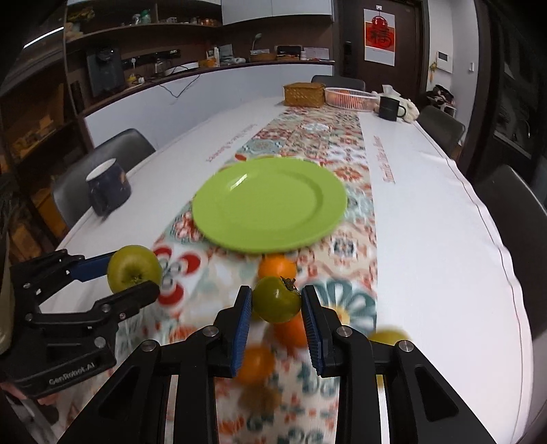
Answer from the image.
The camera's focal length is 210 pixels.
<question>depth of pixel (x=319, y=340)
A: 7.1 centimeters
B: 13.4 centimeters
C: 2.0 centimeters
D: 3.8 centimeters</question>
<answer>A</answer>
<question>what is distance of pixel (x=275, y=303) to the camera
A: 11.3 centimeters
B: 26.6 centimeters
C: 17.3 centimeters</question>
<answer>A</answer>
<question>Find the difference in distance from the camera, pixel (x=333, y=94) versus pixel (x=341, y=147).
A: 43.2 centimeters
B: 19.8 centimeters
C: 63.9 centimeters
D: 29.3 centimeters</question>
<answer>D</answer>
